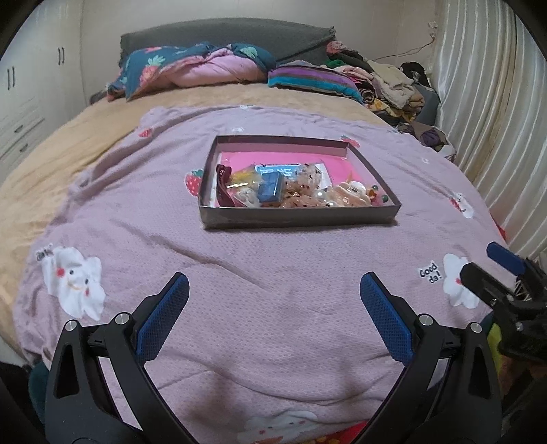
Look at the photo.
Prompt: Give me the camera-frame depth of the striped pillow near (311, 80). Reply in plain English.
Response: I'd say 1045 mm.

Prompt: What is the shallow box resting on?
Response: The pale purple floral bedcover

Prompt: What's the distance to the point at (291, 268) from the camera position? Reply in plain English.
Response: Maybe 236 mm.

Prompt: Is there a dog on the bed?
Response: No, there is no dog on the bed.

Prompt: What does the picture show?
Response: A bed with a pale purple floral cover holds a shallow box of small items, with folded bedding and a pile of clothes behind it and black gripper parts at the edges.

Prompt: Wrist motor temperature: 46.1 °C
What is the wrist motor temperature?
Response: 46.1 °C

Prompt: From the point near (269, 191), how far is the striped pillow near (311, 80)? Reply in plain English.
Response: ~1117 mm

